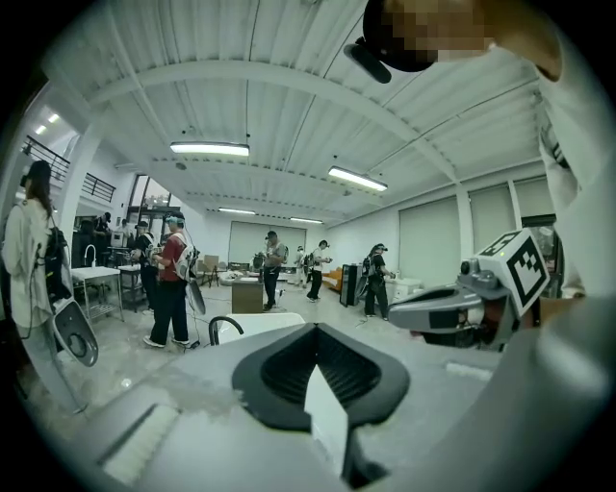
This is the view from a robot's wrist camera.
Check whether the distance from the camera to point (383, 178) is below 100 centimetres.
No.
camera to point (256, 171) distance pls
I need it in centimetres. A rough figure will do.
252
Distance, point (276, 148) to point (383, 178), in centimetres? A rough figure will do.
208
